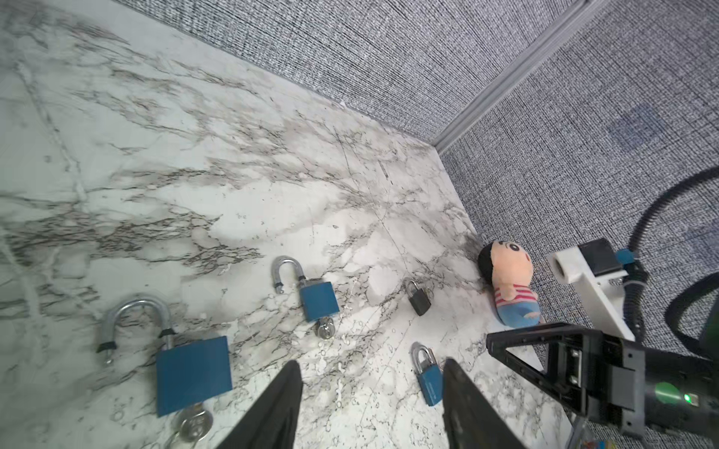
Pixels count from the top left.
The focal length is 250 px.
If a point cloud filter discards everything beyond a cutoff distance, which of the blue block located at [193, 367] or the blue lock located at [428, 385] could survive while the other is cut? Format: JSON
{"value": "the blue lock"}
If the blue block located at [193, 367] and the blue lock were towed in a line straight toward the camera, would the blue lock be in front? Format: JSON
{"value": "yes"}
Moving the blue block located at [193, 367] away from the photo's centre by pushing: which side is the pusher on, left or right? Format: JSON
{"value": "right"}
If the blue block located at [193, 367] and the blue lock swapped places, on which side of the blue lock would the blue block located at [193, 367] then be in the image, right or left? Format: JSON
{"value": "right"}
